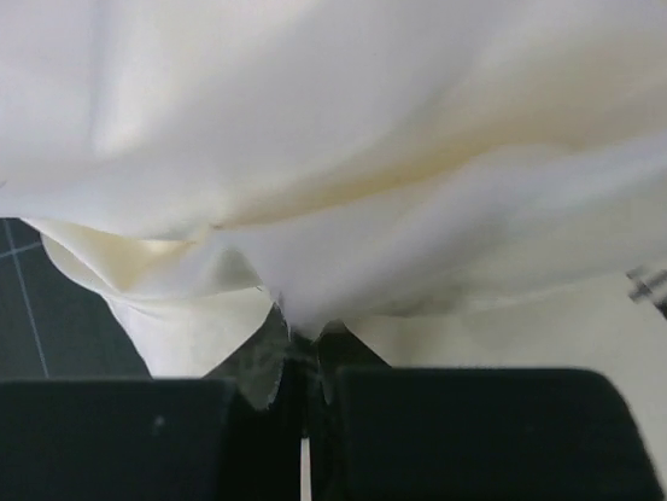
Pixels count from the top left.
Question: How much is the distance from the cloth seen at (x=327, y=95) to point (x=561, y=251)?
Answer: 82 millimeters

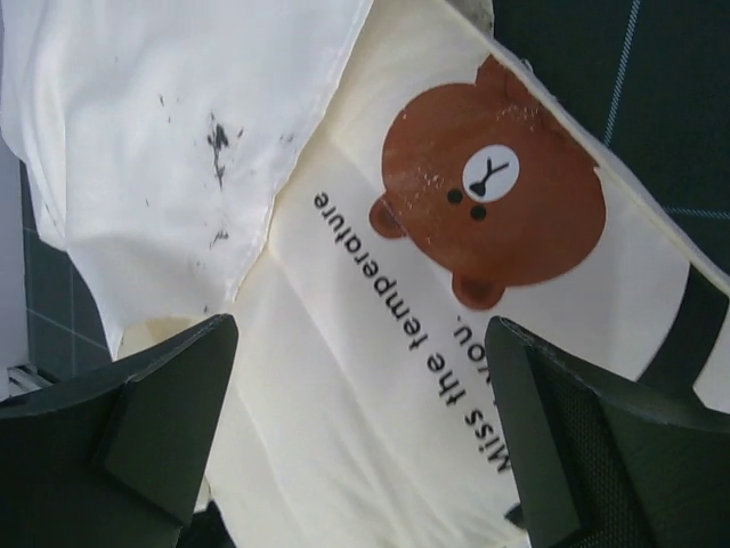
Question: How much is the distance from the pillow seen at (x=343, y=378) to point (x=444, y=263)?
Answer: 74 millimeters

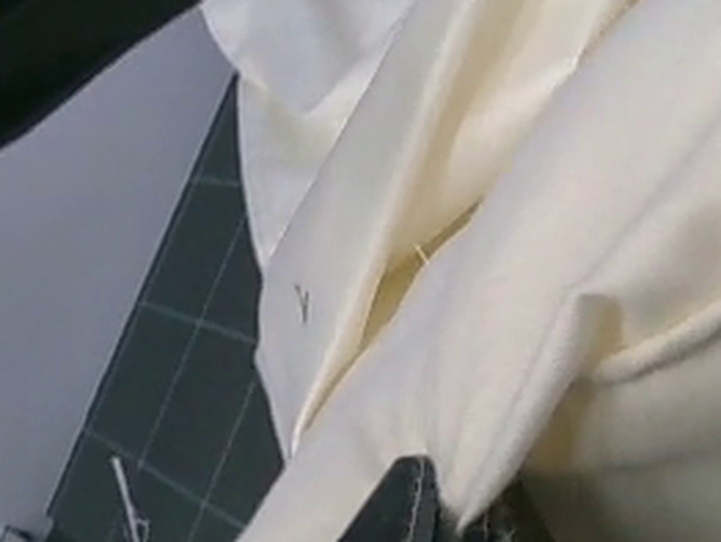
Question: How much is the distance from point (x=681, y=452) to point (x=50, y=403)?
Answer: 827 millimeters

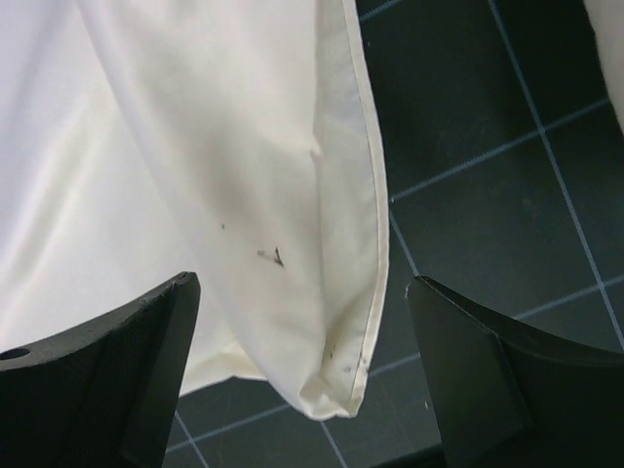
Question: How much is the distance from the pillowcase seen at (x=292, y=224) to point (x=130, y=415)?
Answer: 143 millimeters

